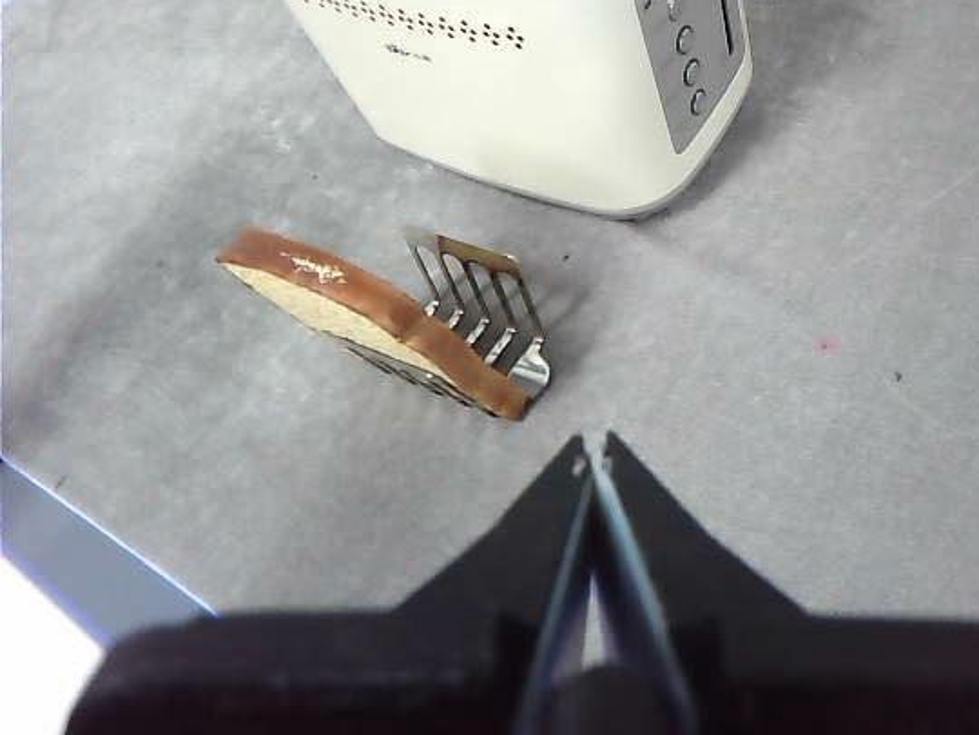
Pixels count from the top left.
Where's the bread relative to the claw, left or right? Left.
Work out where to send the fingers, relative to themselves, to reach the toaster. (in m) Left 0.028 meters / up 0.053 meters / forward 0.268 meters.
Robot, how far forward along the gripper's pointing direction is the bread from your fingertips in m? Approximately 0.189 meters.
